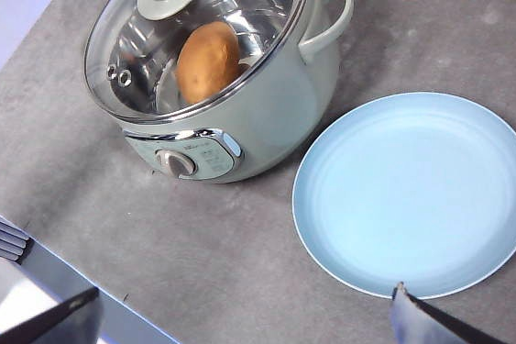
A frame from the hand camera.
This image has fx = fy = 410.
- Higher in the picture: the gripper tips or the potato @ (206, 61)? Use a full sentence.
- The potato @ (206, 61) is higher in the picture.
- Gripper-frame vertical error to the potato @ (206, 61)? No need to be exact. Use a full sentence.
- To bring the jaws onto the potato @ (206, 61) vertically in the wrist view, the gripper should travel 7 centimetres up.
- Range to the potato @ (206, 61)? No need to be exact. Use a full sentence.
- The z-distance from the camera to the potato @ (206, 61) is 41 centimetres.
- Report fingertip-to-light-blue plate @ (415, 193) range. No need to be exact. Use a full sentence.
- Measured from the fingertips, the light-blue plate @ (415, 193) is 29 centimetres away.
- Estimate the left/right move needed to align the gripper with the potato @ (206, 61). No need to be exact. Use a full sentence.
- The lateral offset of the potato @ (206, 61) from the gripper fingertips is 4 centimetres left.
